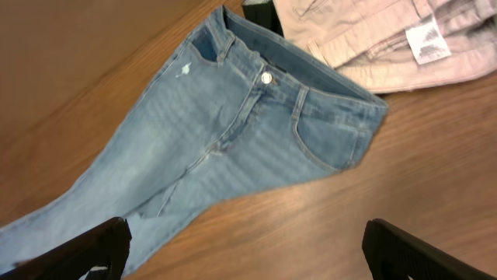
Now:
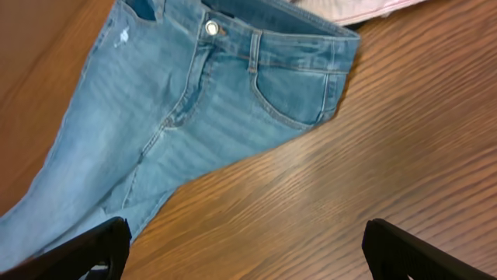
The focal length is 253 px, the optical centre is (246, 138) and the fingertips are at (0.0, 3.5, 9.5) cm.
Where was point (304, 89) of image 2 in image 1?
[337, 139]
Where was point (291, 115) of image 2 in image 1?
[323, 158]
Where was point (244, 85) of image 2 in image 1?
[285, 127]
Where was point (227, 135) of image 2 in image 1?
[265, 166]
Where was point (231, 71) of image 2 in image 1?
[276, 114]
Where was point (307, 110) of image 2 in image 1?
[337, 156]
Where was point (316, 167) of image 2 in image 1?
[338, 205]
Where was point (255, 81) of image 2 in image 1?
[295, 125]
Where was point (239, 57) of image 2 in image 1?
[286, 104]
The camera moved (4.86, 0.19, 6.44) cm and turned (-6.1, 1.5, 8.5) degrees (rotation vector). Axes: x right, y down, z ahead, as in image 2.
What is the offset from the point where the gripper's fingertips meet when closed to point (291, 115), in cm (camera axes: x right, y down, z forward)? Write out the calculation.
In image 1: (323, 158)
Lens distortion: small
Corrected for the turn = (323, 158) rotated by (6.1, -1.5, -8.5) degrees = (316, 120)
Parallax in x = 316 - 291 = 25 px
Pixels from centre = 316 - 246 = 70 px
Depth = (focal length * move right - pixels from centre * move ahead) / parallax = (253 * 4.86 - 70 * 6.44) / 25 = (1229.58 - 450.8) / 25 = 778.78 / 25 = 31.2 cm
Right of the camera = (x - centre x) * depth / focal length = (291 - 246) * 31.2 / 253 = 5.5 cm
Down from the camera = (y - centre y) * depth / focal length = (115 - 138) * 31.2 / 253 = -2.8 cm
From the fingertips = (right, down, depth) - fingertips = (5.5, -2.8, 31.2) - (0.0, 3.5, 9.5) = (5.5, -6.3, 21.7) cm
Would closing now pinch that exact spot? no
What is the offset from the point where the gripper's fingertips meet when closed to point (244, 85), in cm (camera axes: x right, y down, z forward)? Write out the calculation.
In image 1: (285, 127)
Lens distortion: small
Corrected for the turn = (285, 127) rotated by (6.1, -1.5, -8.5) degrees = (275, 95)
Parallax in x = 275 - 244 = 31 px
Pixels from centre = 275 - 246 = 29 px
Depth = (focal length * move right - pixels from centre * move ahead) / parallax = (253 * 4.86 - 29 * 6.44) / 31 = (1229.58 - 186.76) / 31 = 1042.82 / 31 = 33.6 cm
Right of the camera = (x - centre x) * depth / focal length = (244 - 246) * 33.6 / 253 = -0.3 cm
Down from the camera = (y - centre y) * depth / focal length = (85 - 138) * 33.6 / 253 = -7.0 cm
From the fingertips = (right, down, depth) - fingertips = (-0.3, -7.0, 33.6) - (0.0, 3.5, 9.5) = (-0.3, -10.5, 24.1) cm
Would closing now pinch that exact spot? no
